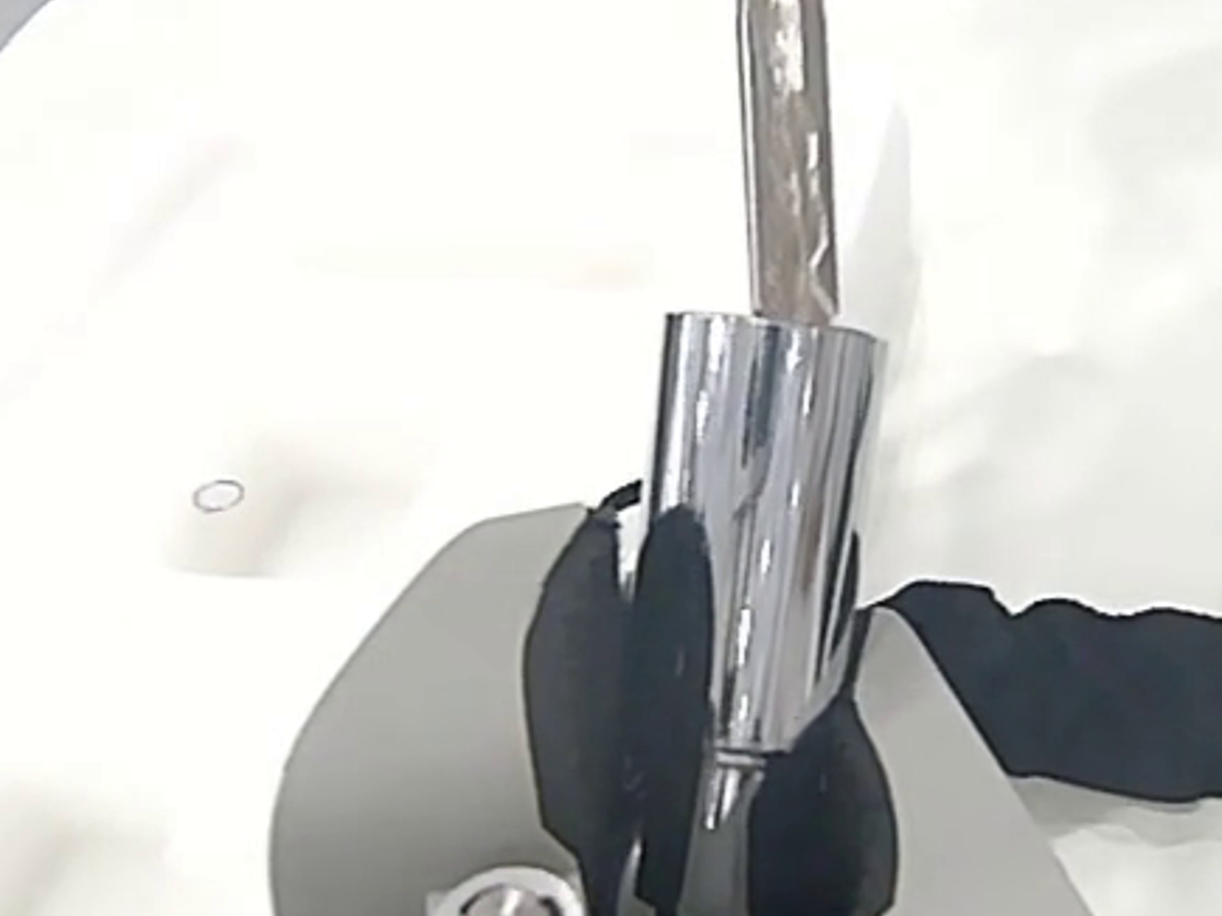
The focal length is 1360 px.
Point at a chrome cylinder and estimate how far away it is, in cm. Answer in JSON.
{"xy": [762, 406], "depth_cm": 10.8}
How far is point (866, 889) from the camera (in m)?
0.10
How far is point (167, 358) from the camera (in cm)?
32.0
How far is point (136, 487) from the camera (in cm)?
29.0
